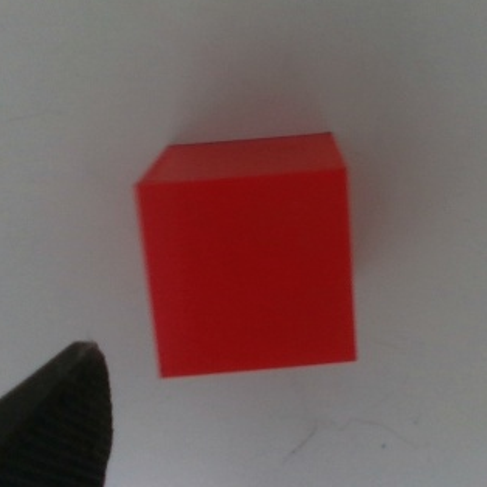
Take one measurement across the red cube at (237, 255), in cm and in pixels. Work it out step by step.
Real span ≈ 4.8 cm
Edge pixels: (144, 263), (351, 246)
Span in pixels = sqrt((351 - 144)^2 + (263 - 246)^2) = 208 px
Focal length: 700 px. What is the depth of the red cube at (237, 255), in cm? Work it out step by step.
Depth = focal length * real span / span in pixels = 700 * 4.8 / 208 = 16.2 cm
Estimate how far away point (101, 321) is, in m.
0.222
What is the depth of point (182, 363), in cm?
16.6
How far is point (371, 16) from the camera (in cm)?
19.9
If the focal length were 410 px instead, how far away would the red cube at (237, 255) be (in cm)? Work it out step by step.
Depth = focal length * real span / span in pixels = 410 * 4.8 / 208 = 9.5 cm
